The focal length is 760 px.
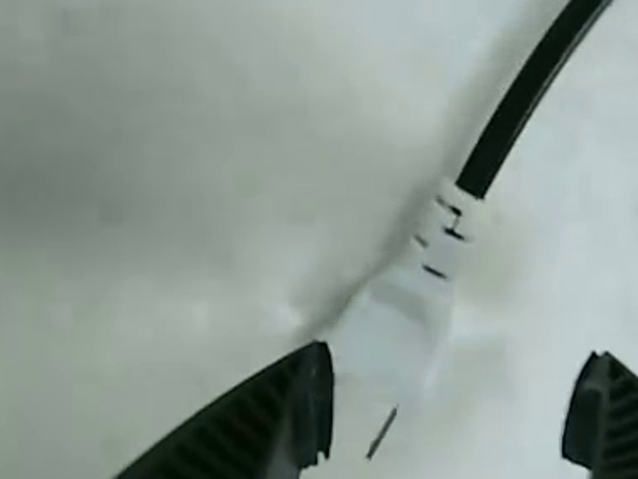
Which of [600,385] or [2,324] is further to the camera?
[2,324]

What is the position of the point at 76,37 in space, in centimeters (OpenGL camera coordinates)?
(-3.8, 3.2, -12.8)

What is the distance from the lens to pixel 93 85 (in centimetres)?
13.1

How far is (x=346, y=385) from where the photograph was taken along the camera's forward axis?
0.529 ft

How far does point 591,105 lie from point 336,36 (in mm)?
46

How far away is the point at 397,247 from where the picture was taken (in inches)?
5.62

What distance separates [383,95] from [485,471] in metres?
0.09

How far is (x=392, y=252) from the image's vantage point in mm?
144

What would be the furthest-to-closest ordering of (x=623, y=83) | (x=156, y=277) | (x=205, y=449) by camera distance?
(x=156, y=277) → (x=623, y=83) → (x=205, y=449)

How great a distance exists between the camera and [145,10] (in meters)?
0.12

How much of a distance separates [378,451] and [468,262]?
0.05 meters

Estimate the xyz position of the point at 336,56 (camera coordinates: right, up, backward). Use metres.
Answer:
(0.003, 0.030, -0.126)

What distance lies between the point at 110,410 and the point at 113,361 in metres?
0.01

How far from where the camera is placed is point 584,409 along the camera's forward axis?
0.365 ft

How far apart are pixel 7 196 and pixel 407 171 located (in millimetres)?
72

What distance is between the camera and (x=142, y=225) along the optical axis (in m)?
0.14

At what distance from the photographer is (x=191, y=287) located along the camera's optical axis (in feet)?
0.49

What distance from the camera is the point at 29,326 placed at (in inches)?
6.21

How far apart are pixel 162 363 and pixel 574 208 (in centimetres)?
8.8

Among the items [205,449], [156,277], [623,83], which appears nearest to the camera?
[205,449]

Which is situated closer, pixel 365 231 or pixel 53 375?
pixel 365 231

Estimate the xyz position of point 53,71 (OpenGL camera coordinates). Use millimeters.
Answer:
(-43, 27, -131)

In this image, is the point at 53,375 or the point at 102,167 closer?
the point at 102,167
